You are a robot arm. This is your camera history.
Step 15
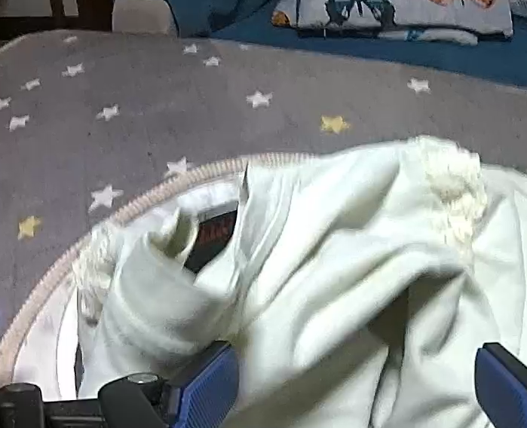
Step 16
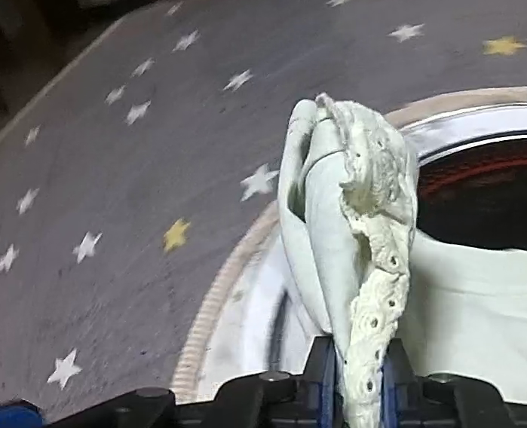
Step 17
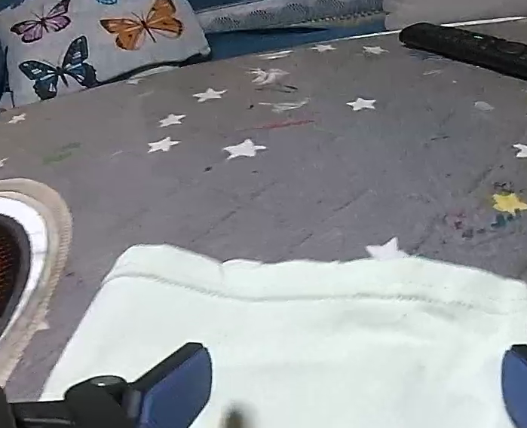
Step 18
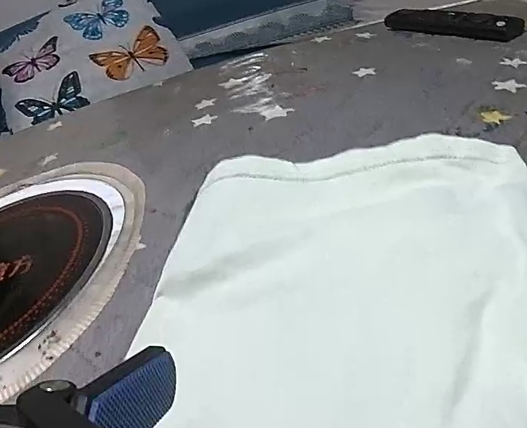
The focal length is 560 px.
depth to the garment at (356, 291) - 8.8 in
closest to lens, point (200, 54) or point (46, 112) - point (46, 112)
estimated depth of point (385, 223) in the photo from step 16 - 5.6 in
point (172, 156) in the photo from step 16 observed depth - 16.2 in
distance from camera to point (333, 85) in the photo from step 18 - 19.7 in
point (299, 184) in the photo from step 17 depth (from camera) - 13.3 in
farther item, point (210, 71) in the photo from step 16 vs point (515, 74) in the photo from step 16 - point (210, 71) in the photo from step 16
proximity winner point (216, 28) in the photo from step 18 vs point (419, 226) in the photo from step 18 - point (419, 226) in the photo from step 18
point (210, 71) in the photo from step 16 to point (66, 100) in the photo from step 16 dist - 8.0 in
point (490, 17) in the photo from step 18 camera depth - 20.2 in
